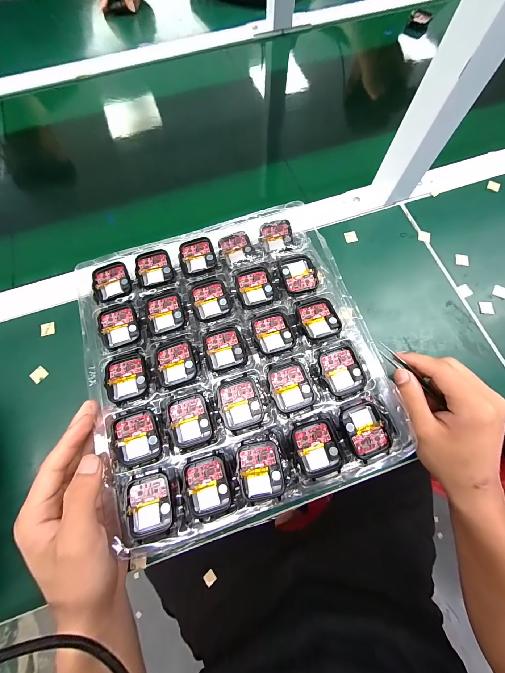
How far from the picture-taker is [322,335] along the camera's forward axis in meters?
0.255

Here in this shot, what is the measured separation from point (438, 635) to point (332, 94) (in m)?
1.547

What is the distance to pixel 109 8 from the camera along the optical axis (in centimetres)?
52.9

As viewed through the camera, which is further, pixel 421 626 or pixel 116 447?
pixel 421 626

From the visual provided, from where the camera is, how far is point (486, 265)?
331 mm

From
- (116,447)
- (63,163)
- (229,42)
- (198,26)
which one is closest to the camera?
(116,447)

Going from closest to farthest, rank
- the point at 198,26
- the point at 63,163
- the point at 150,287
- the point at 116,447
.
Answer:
the point at 116,447 → the point at 150,287 → the point at 198,26 → the point at 63,163

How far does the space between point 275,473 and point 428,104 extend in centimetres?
38.4

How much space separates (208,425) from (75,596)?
143 mm

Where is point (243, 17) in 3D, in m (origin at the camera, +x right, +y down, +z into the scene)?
(-0.019, -0.693, 0.559)

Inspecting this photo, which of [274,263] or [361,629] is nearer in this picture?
[274,263]

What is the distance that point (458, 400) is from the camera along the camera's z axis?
8.61 inches

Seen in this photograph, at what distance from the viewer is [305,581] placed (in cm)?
37.9

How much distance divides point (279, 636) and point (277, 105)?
0.997m

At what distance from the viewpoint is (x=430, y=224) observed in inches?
13.84

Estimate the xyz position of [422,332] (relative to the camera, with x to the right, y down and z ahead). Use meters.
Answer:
(0.204, -0.005, 0.309)

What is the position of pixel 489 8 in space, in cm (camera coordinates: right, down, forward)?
(17.8, -24.7, 19.4)

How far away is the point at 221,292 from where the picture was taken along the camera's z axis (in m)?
0.276

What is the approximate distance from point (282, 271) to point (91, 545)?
0.282 m

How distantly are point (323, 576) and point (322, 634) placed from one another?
0.059 m

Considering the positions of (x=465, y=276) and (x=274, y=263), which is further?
(x=465, y=276)

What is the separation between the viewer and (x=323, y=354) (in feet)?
0.805

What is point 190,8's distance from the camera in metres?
0.598
